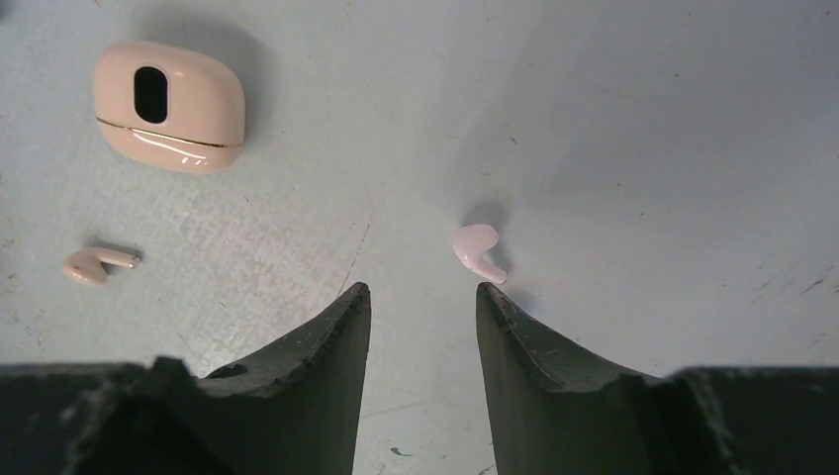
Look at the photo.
If I put my fingers on the left side of the beige earbud near (85, 271), from the camera's view, are they between the beige earbud near (85, 271) and the white earbud near (476, 237)?
no

Which edge of the beige earbud near (85, 271), right or left as the camera sees it, should a person grab to hold it at the end farthest from the gripper?
left

Because of the beige case near (190, 142), which side of the frame is the risky lane, right or left?
left

